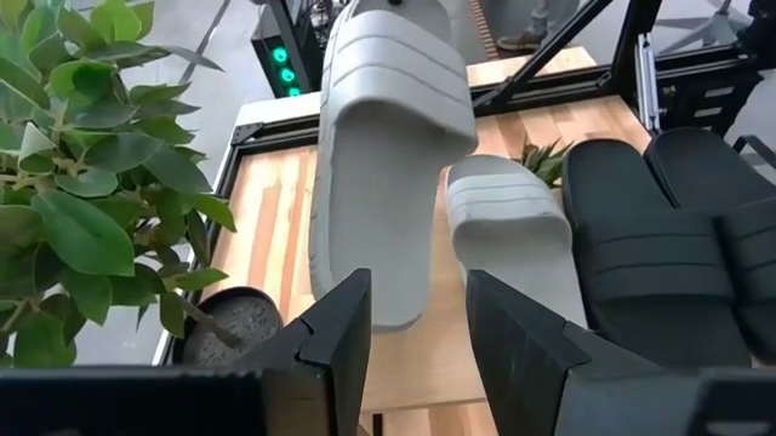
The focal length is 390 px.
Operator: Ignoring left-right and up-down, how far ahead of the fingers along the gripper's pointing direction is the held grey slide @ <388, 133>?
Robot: approx. 152 mm
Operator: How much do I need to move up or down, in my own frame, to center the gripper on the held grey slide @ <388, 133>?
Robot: up: 23 mm
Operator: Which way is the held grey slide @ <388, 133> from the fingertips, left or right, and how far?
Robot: left: 12 mm
